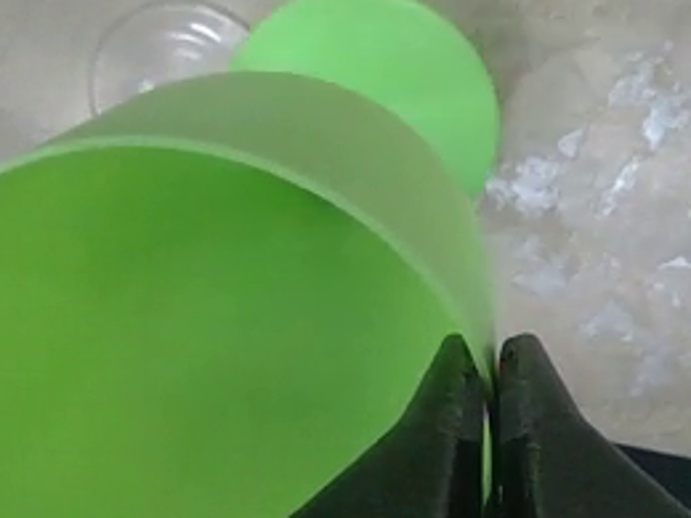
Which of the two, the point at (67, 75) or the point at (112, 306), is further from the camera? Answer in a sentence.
The farther one is the point at (67, 75).
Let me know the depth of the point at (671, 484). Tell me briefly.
34.8 centimetres, roughly.
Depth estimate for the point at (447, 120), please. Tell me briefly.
Roughly 28.4 centimetres from the viewpoint.
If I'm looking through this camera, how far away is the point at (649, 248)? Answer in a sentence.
The depth is 31.7 centimetres.
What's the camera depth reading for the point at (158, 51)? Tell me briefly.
Roughly 34.2 centimetres.
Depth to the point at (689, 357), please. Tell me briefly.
About 32.7 centimetres from the camera.
